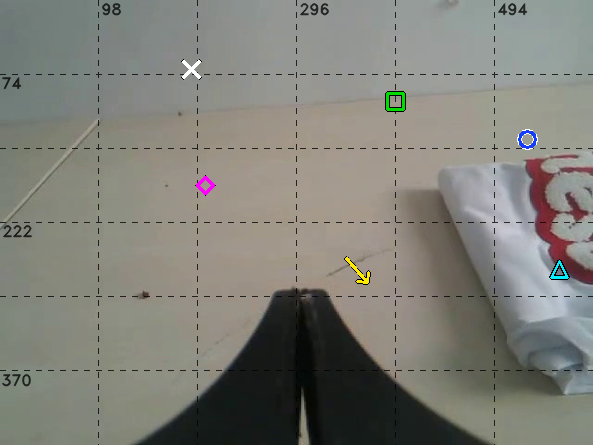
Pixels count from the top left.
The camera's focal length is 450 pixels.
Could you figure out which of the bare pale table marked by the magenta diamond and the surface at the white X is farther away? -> the surface at the white X
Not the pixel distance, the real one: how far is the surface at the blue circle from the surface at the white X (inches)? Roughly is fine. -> around 17 inches
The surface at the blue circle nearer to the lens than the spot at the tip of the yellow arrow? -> no
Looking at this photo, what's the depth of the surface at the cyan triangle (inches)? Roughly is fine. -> around 12 inches
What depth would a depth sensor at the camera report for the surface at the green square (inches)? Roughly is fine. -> around 26 inches
